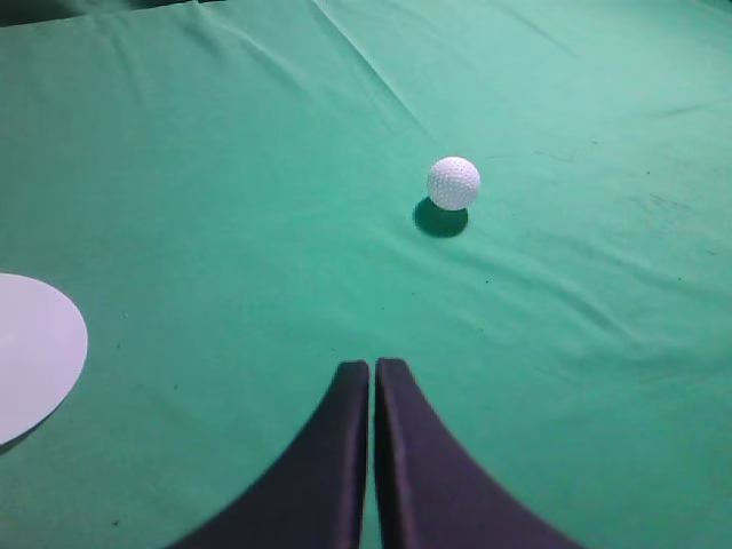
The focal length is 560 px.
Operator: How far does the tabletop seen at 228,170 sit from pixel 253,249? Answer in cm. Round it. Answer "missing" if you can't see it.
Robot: 9
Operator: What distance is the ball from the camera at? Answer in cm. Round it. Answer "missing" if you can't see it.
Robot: 41
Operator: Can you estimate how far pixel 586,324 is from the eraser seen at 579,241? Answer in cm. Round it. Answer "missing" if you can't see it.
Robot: missing
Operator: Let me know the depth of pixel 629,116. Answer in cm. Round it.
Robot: 55
